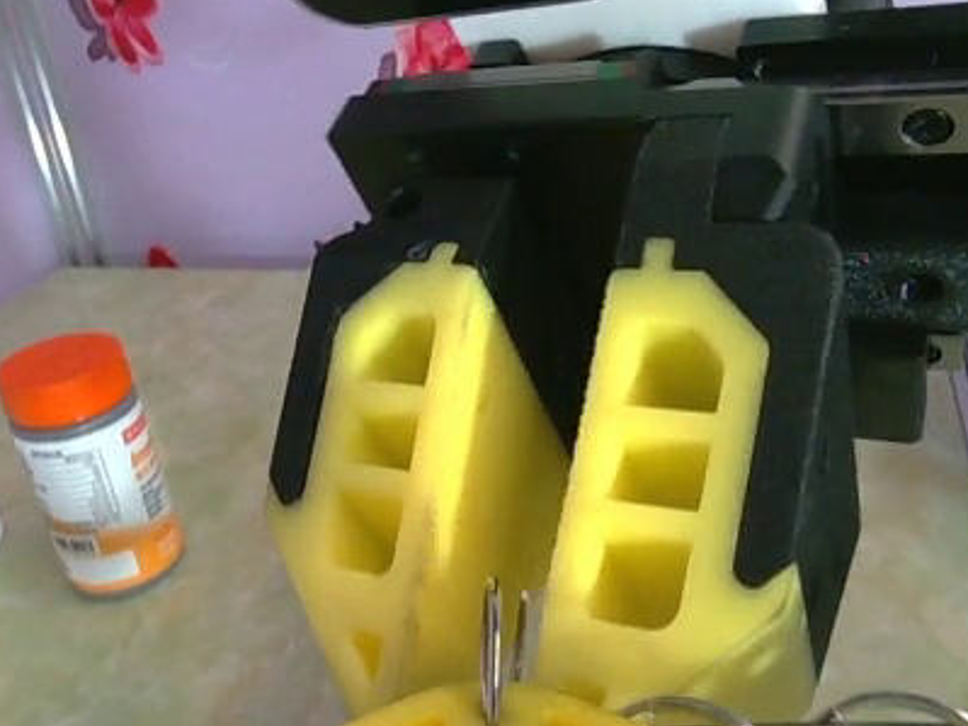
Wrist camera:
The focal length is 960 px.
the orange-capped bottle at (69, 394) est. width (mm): 49
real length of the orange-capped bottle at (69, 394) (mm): 115
